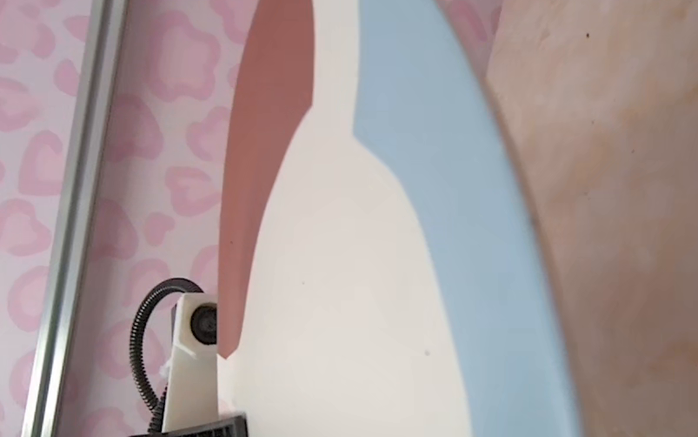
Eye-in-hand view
Tell me if the spot at (24, 163) is beyond 100 cm from the camera. (yes/no)
=> No.
Roughly how far is the spot at (24, 163) from the spot at (25, 429) in the actual scene? Use centimeters.
=> 26.9 cm.
Please report the distance between the lens and the spot at (134, 196). Use centimeters.
=> 68.8 cm.
